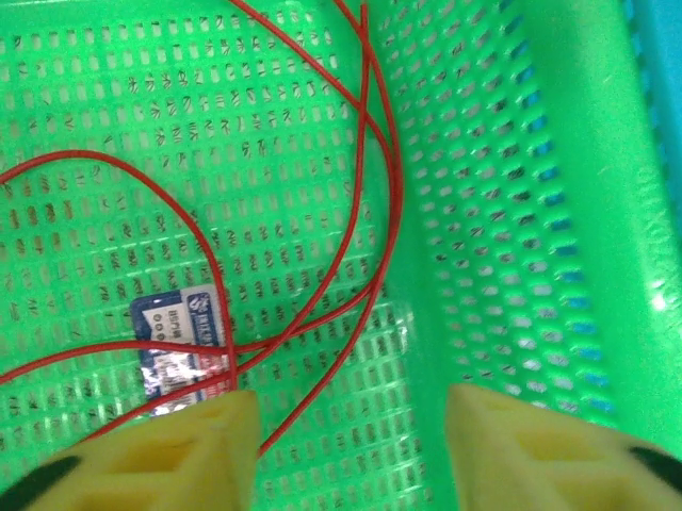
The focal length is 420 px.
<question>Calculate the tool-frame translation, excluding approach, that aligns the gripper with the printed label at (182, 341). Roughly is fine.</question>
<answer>Left by 7 centimetres, then down by 3 centimetres.</answer>
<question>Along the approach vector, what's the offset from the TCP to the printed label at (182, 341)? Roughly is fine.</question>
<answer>Approximately 7 centimetres.</answer>
